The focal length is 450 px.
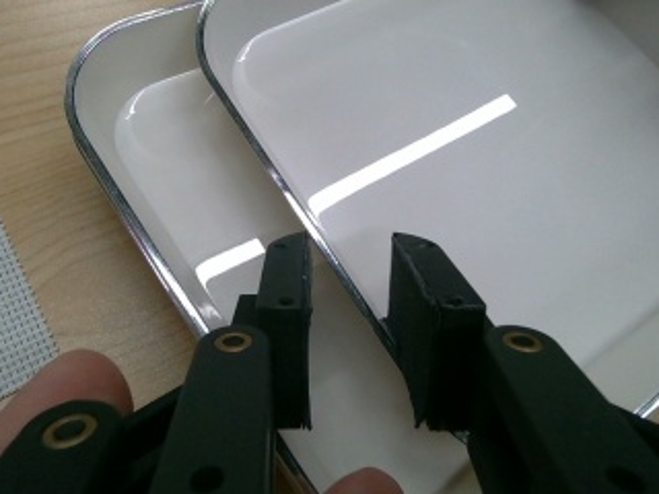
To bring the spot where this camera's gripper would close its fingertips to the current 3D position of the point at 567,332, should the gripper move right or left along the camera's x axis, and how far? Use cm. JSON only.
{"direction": "right", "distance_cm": 6.2}

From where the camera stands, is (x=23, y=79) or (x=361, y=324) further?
(x=23, y=79)

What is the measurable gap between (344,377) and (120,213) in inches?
2.36

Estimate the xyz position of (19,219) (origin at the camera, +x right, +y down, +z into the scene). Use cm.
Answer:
(-8.0, -0.7, 11.1)

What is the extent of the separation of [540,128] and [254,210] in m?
0.12

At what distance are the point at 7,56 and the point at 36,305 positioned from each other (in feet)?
0.27

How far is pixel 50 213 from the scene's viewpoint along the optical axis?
11.4cm

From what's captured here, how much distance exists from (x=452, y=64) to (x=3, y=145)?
0.15 meters

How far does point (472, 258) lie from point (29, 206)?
0.399ft

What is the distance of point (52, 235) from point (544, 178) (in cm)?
15.3

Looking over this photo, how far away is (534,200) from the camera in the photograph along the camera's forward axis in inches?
5.88

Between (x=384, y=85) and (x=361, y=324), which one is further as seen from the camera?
(x=384, y=85)

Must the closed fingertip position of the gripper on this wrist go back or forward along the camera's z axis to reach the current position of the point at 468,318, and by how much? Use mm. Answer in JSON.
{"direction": "back", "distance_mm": 42}

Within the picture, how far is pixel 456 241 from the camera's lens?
13.0cm

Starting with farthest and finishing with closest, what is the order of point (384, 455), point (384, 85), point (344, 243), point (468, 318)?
point (384, 85) → point (344, 243) → point (384, 455) → point (468, 318)

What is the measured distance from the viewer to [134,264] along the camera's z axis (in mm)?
115

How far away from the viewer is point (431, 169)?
5.45 inches

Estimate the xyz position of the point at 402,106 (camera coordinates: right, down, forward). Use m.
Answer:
(0.024, -0.046, 0.147)

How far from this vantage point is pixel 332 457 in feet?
0.30

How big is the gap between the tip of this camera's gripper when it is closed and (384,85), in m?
0.07

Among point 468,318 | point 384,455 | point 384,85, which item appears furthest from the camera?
point 384,85

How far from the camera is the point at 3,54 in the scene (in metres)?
0.13

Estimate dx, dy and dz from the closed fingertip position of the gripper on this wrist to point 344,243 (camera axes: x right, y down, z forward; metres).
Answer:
(-0.002, -0.007, 0.001)

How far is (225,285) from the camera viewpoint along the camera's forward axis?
99 mm

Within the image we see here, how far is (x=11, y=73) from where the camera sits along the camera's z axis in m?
0.13

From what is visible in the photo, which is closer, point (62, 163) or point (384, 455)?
point (384, 455)

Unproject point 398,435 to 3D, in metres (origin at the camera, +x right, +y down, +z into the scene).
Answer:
(0.015, 0.040, 0.096)
